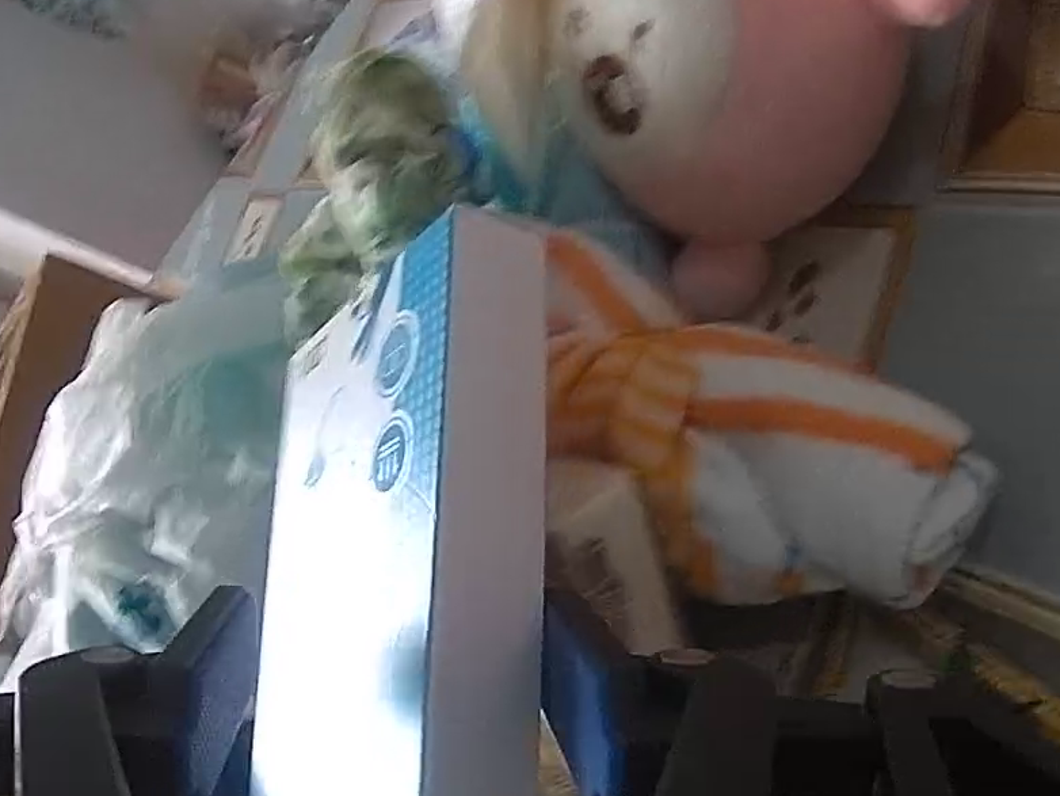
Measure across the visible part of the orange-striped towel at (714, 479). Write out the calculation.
Physical span ~ 4.5 cm
Edges: (671, 570), (781, 339)
Apparent span = sqrt((781 - 671)**2 + (570 - 339)**2) = 256 px
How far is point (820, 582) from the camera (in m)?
0.164
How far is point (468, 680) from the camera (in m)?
0.110
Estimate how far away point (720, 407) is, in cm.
16.8
